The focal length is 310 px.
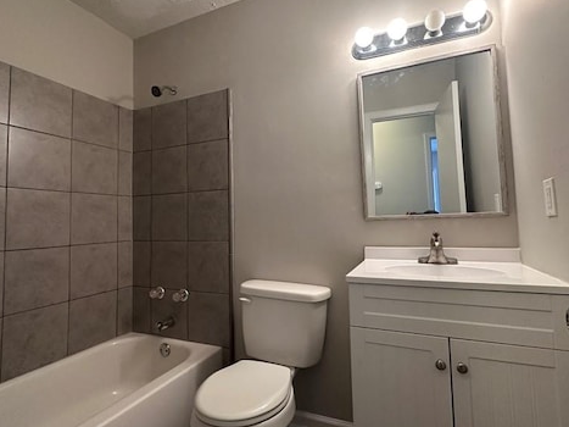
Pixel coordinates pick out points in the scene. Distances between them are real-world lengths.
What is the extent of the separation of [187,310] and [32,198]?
3.34ft

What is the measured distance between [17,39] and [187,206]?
1190 mm

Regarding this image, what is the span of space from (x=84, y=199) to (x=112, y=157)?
335mm

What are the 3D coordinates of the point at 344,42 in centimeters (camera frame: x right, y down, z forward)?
(31, -89, 159)

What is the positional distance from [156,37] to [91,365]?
211cm

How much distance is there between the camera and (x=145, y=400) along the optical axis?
1307 millimetres

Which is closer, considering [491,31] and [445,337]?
[445,337]

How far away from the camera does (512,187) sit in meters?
1.32

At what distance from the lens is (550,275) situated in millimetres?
1023

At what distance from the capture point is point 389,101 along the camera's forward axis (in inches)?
59.7

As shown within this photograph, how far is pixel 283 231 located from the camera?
1.71 meters

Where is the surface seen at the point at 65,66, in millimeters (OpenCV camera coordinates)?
(-1264, -847, 1745)

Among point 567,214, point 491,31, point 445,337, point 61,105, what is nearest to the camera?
point 567,214

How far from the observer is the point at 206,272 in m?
1.87

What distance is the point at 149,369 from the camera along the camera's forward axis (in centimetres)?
193

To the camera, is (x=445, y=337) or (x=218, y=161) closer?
(x=445, y=337)

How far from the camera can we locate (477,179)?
138 cm

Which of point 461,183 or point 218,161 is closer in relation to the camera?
point 461,183

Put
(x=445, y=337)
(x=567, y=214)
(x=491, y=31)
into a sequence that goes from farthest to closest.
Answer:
(x=491, y=31) > (x=445, y=337) > (x=567, y=214)

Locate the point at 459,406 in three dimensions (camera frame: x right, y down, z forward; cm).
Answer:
(55, 60, 102)

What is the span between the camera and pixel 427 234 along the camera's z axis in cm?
145

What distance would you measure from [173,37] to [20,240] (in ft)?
5.00

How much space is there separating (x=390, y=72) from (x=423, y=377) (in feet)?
4.25
